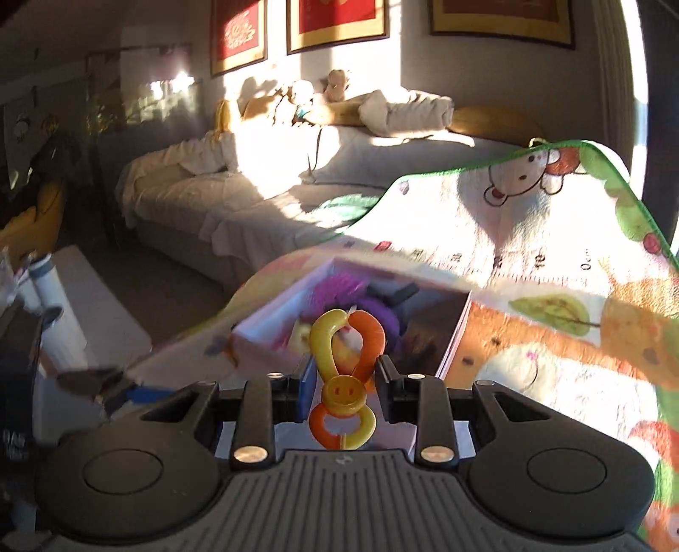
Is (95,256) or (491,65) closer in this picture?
(491,65)

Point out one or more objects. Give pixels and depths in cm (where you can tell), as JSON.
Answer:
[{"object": "sunlit sofa", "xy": [272, 187], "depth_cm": 142.9}, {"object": "yellow-and-orange toy clip", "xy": [344, 374]}, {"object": "open box", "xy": [263, 327], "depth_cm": 33.3}]

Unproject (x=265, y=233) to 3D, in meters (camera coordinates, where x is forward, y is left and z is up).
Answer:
(1.030, 0.269, 0.175)

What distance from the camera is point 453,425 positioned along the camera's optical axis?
2.59 inches

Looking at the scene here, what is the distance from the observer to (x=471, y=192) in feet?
2.333

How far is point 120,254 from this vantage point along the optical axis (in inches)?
72.61

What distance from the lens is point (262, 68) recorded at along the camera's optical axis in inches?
67.50

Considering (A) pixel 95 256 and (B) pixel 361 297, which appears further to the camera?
(A) pixel 95 256

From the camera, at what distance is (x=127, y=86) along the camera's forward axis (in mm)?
1695

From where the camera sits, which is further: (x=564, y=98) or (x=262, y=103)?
(x=262, y=103)

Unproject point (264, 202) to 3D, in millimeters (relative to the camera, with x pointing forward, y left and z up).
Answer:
(1219, 327, 337)

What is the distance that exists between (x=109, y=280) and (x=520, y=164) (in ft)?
6.810

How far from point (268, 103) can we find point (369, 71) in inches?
27.50

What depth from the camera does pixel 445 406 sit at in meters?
0.075

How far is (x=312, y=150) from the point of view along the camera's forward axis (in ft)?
5.004

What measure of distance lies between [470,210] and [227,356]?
0.624m

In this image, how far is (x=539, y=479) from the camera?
0.138ft

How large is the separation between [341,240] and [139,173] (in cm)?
160.5
